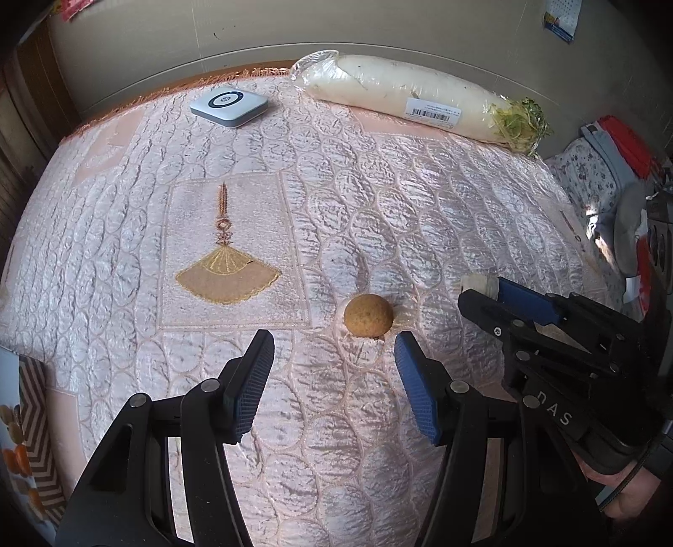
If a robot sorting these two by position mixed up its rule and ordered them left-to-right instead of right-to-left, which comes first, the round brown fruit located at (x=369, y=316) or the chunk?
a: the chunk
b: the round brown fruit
b: the round brown fruit
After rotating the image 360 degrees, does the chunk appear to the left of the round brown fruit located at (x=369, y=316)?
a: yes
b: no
b: no
